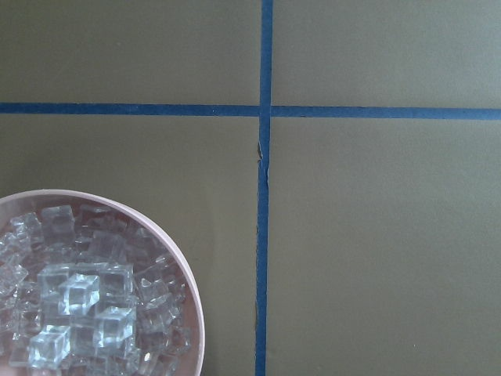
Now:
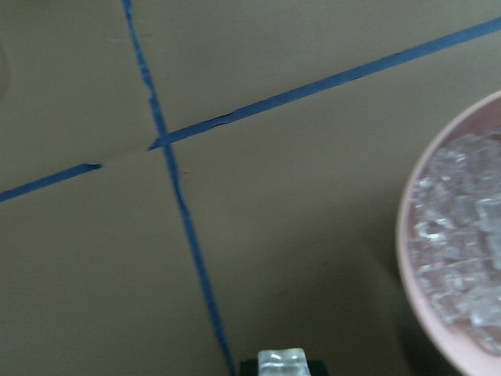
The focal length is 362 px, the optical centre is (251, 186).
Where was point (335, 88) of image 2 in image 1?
[9, 115]
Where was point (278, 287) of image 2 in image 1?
out of view
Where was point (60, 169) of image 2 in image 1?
out of view
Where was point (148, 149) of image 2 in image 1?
out of view
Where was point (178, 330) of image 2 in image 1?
out of view
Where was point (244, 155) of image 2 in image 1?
out of view
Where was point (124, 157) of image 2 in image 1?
out of view
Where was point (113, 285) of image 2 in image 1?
out of view
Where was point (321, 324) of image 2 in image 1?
out of view
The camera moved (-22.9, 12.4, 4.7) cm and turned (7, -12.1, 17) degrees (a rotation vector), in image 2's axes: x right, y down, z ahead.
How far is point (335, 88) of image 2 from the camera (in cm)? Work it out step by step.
Match in image 1: (9, 115)
Lens distortion: small
Corrected for the turn = (9, 115) rotated by (-7, 12.1, -17) degrees = (105, 219)
Parallax in x = 105 - 335 = -230 px
Pixels from centre = 105 - 251 = -146 px
Depth = (focal length * move right - pixels from centre * move ahead) / parallax = (362 * (-22.9) - (-146) * 4.7) / (-230) = (-8289.8 - (-686.2)) / (-230) = -7603.6 / (-230) = 33.1 cm
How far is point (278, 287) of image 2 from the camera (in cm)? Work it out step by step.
Match in image 1: out of view, so can't triangulate
Estimated depth ≈ 33.5 cm
